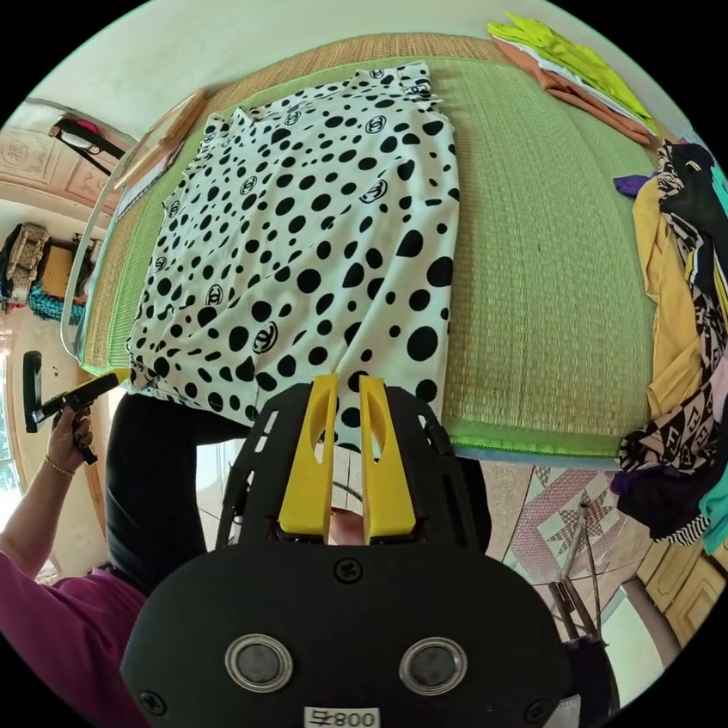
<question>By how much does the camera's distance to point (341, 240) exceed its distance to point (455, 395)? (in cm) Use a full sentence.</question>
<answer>Along the optical axis, point (341, 240) is offset behind point (455, 395) by 2.7 centimetres.</answer>
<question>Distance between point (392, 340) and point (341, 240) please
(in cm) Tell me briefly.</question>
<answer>Straight-line distance, point (392, 340) to point (341, 240): 10.2 centimetres.</answer>
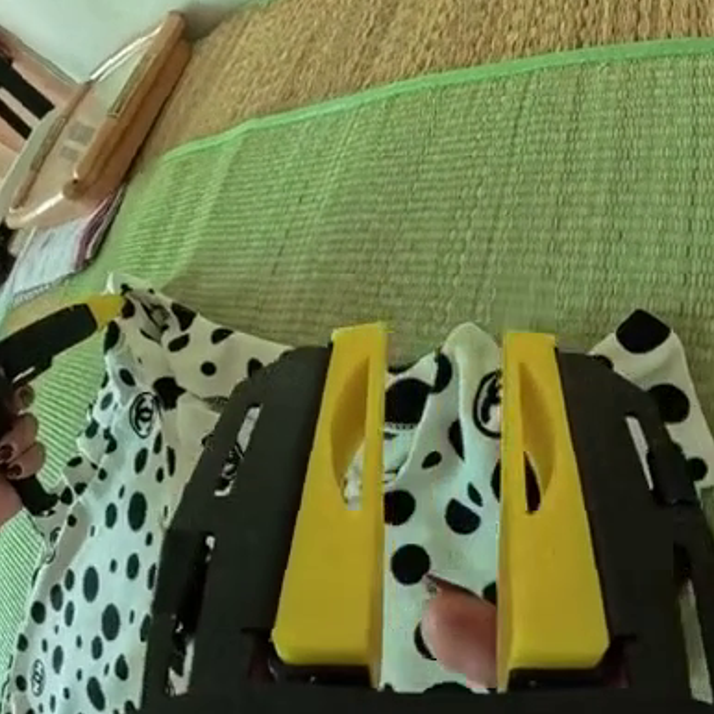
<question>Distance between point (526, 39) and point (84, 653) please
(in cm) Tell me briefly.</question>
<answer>Straight-line distance, point (526, 39) to point (84, 653): 54.9 centimetres.</answer>
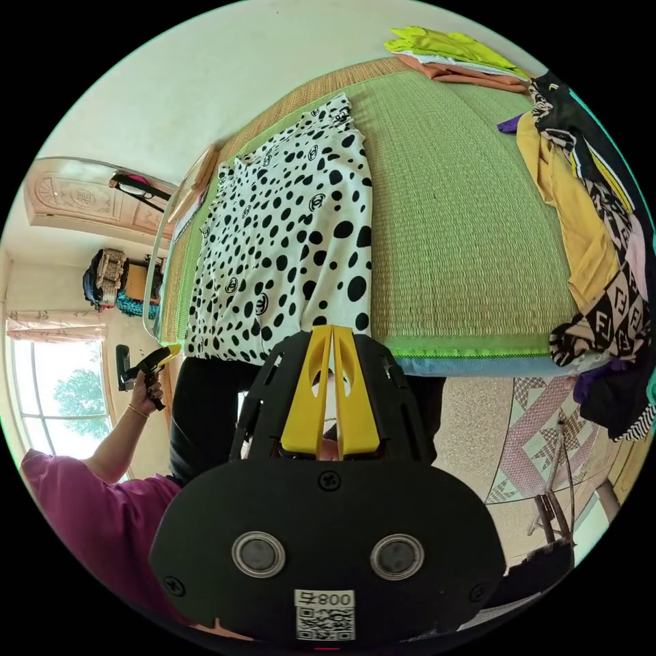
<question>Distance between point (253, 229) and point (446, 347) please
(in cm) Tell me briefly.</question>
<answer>Straight-line distance, point (253, 229) to point (446, 347): 35.2 centimetres.</answer>
